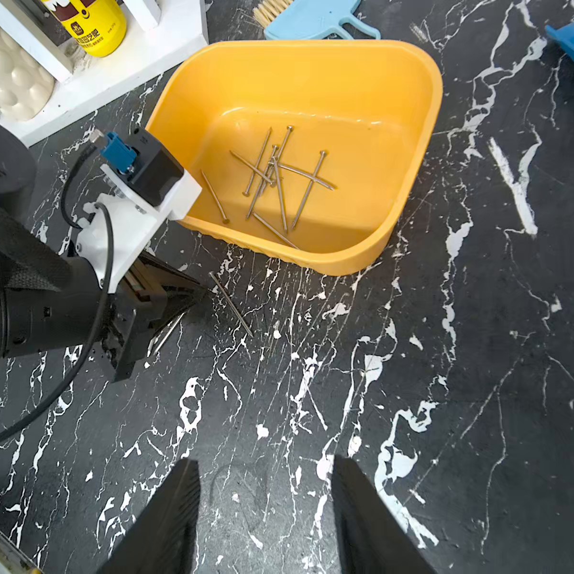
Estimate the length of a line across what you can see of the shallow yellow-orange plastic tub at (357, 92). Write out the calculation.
Actual size ≈ 17.0 cm
Edges: (250, 248), (318, 40)
Apparent size = sqrt((318 - 250)^2 + (248 - 40)^2) = 219 px
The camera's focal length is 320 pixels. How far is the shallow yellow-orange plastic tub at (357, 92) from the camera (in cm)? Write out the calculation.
Distance from the camera = focal length * actual size / apparent size = 320 * 17.0 / 219 = 24.8 cm
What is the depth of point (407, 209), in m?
0.265
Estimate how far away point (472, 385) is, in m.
0.218
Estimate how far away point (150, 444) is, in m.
0.294
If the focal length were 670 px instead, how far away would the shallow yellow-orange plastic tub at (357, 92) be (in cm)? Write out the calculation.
Distance from the camera = focal length * actual size / apparent size = 670 * 17.0 / 219 = 52.0 cm
